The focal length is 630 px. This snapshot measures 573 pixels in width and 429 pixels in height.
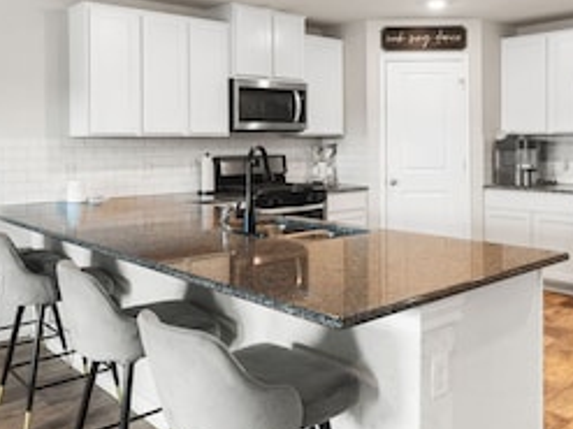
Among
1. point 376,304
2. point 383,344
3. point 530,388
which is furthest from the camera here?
point 530,388

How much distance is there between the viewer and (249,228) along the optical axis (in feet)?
9.26

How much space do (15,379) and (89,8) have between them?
2252mm

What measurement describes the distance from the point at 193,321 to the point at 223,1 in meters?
3.02

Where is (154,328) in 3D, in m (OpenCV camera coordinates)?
(-0.33, 0.28, 1.73)

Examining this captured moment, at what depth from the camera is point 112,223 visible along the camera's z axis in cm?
328

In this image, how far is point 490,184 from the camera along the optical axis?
5.45 meters

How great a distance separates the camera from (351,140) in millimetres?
5692

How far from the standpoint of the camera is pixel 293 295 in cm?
173

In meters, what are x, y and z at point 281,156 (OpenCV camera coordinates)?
(-0.02, -0.53, 5.54)

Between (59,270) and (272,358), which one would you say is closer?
(272,358)

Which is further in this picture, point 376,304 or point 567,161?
point 567,161

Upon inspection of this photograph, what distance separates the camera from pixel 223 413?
64.5 inches

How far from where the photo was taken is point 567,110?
5010 millimetres

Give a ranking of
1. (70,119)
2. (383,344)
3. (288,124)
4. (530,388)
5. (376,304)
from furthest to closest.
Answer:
(288,124) → (70,119) → (530,388) → (383,344) → (376,304)

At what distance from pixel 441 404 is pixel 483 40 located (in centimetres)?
424

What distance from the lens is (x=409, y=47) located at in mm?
5390

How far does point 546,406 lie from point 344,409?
1.67 m

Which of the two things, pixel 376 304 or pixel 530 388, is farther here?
pixel 530 388

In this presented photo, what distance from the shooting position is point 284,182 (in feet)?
17.8

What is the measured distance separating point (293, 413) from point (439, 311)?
18.6 inches

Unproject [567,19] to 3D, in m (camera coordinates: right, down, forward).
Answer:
(2.47, -1.71, 5.22)

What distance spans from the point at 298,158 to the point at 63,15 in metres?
2.32
